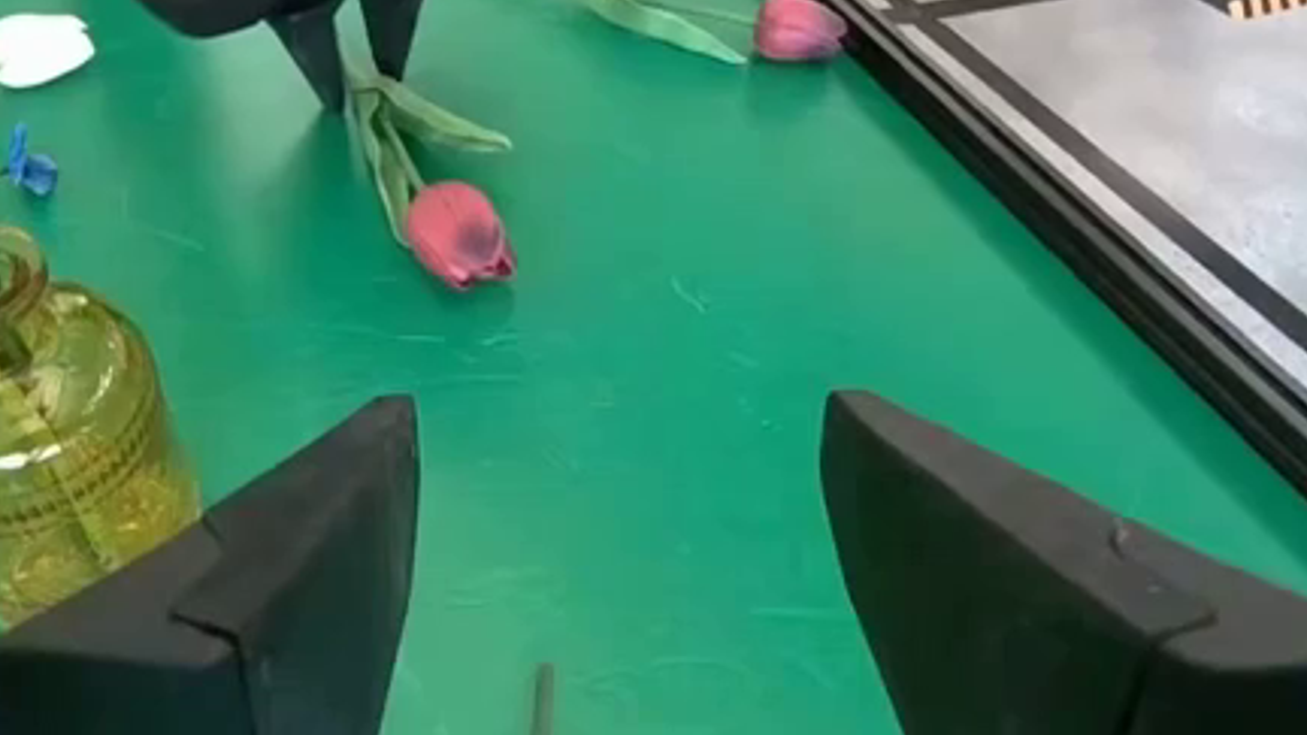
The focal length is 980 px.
If the yellow vase were picked up and set down at the pink bud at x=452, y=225, it would have traveled across the image to the right.
the on-screen vertical direction for getting the pink bud to the yellow vase is down
toward the yellow vase, the camera-relative depth direction for the pink bud: closer
